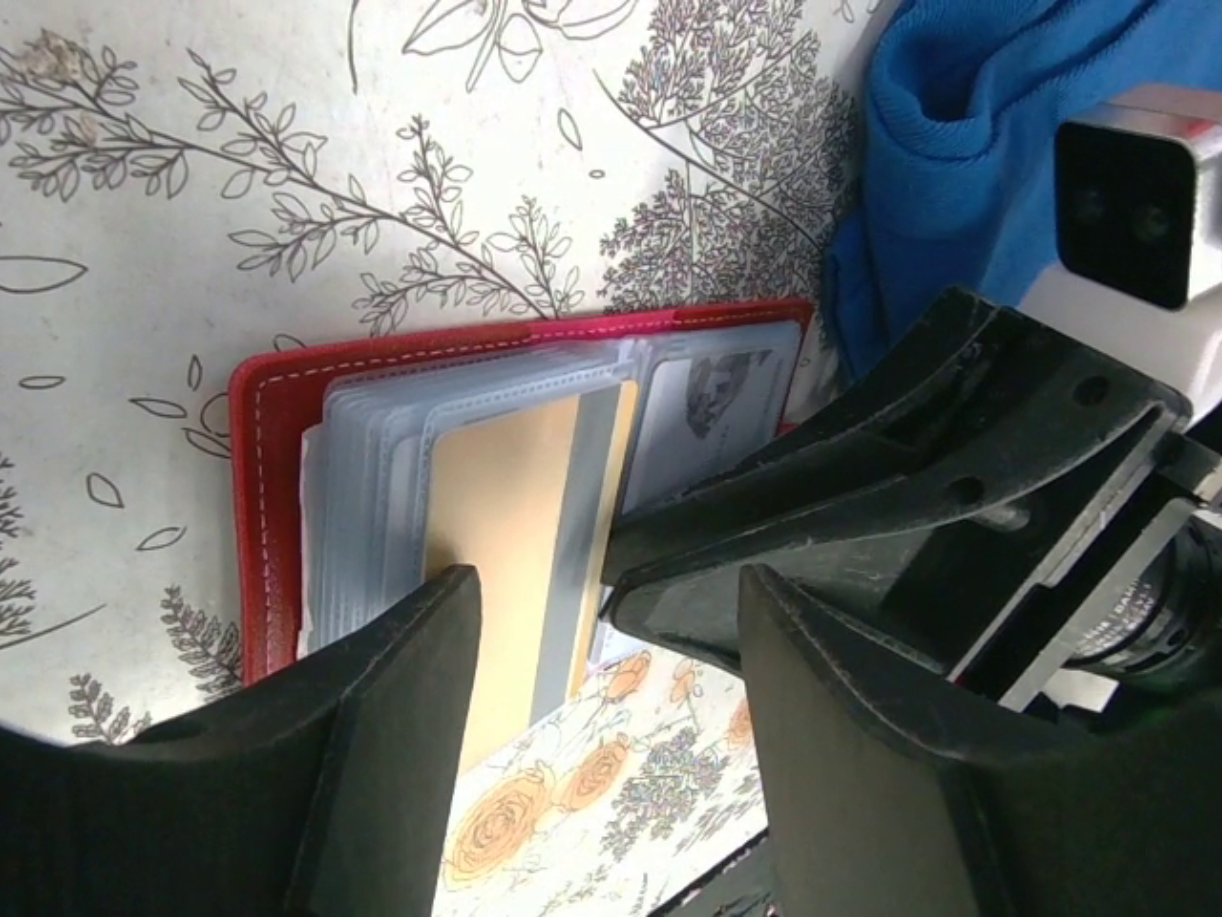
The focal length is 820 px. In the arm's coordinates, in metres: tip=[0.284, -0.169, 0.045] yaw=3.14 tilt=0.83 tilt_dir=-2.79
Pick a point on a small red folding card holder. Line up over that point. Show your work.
Small red folding card holder: pixel (281, 381)
Going straight down, the gripper lands at: (530, 518)
Error right in the image ≈ -0.036 m
Error up in the image ≈ 0.041 m
Image right, in the arm's axes = (cos(yaw), sin(yaw)) = (cos(3.14), sin(3.14)) = (-1.000, 0.002)
Image up, in the arm's axes = (-sin(yaw), cos(yaw)) = (-0.002, -1.000)
Move = error right × image right + error up × image up = -0.036 × (-1.000, 0.002) + 0.041 × (-0.002, -1.000) = (0.036, -0.041) m
New position = tip + move = (0.284, -0.169) + (0.036, -0.041) = (0.320, -0.210) m
Length of the move = √(0.036² + (-0.041)²) = 0.055 m
Lined up to begin with (within 0.02 m)? 0.055 ≥ 0.02, so no
